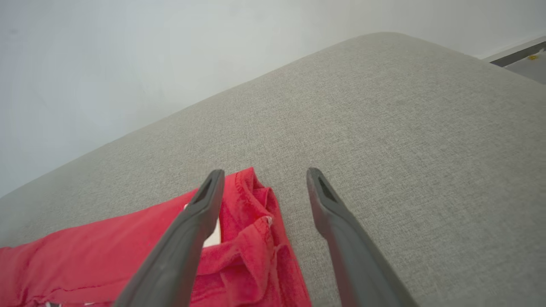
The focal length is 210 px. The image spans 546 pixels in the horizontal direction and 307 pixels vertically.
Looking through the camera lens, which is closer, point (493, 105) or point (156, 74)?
point (493, 105)

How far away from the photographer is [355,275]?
0.063 metres

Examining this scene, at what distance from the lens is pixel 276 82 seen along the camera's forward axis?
1.052 ft

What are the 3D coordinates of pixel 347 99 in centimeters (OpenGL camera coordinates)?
(8.2, 7.7, -22.9)

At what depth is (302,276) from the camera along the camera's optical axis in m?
0.132

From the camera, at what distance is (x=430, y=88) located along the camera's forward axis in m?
0.205

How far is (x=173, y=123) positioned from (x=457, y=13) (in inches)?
28.80

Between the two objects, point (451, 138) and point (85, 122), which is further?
point (85, 122)

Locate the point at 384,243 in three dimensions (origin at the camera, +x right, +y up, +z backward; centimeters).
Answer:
(6.9, -4.6, -12.8)

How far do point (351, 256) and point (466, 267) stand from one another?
0.092 metres

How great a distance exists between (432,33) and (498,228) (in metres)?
0.639

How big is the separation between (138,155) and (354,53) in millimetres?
348

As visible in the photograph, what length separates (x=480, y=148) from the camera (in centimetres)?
14.7

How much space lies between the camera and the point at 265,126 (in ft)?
0.780

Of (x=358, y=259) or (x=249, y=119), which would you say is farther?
(x=249, y=119)

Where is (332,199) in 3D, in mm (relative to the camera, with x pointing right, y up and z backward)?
(26, -13, -91)

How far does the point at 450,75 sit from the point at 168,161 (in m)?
0.327

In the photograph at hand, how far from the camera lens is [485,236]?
11.4cm

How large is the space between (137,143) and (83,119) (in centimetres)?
36.8

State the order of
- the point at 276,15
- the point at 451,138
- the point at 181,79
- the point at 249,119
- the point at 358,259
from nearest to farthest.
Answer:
the point at 358,259, the point at 451,138, the point at 249,119, the point at 276,15, the point at 181,79

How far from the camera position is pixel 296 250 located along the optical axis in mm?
143

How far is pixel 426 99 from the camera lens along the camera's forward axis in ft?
0.640

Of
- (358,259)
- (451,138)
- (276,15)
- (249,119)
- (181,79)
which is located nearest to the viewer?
(358,259)
